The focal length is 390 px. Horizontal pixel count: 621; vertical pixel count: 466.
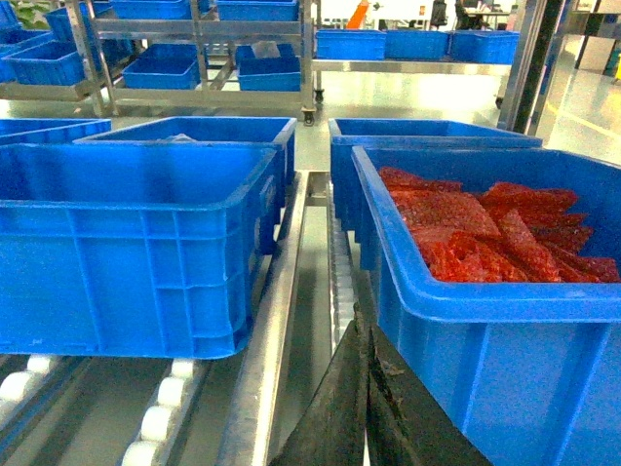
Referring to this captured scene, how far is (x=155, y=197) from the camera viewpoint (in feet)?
2.196

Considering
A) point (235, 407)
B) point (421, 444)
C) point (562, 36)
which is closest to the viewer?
point (421, 444)

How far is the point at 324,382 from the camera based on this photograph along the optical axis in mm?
74

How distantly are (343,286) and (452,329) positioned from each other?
343 millimetres

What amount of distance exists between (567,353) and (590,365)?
0.012m

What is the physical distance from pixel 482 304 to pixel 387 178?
16.61 inches

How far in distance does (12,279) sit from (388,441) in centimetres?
39.7

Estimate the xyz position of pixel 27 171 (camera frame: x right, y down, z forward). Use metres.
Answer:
(-0.462, -0.101, 0.644)

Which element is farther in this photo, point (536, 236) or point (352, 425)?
point (536, 236)

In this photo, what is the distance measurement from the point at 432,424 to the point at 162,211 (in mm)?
297

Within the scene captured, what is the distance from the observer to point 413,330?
23.4cm

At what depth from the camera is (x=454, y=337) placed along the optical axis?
0.701ft

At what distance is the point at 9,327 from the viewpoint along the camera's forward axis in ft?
1.235

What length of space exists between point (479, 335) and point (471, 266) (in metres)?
0.157

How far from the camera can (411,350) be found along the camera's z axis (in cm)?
24.1

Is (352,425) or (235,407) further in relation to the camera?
(235,407)

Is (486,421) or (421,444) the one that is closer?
(421,444)

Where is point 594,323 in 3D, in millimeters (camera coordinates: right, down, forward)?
(151, 48, 203)

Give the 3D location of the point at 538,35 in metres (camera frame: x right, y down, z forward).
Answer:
(0.467, -0.405, 0.791)

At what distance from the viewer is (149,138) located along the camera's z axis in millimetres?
877

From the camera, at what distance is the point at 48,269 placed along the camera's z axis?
347 mm

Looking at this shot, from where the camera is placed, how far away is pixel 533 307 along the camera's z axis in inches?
7.44

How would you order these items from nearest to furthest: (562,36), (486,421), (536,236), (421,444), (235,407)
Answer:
1. (421,444)
2. (486,421)
3. (235,407)
4. (536,236)
5. (562,36)
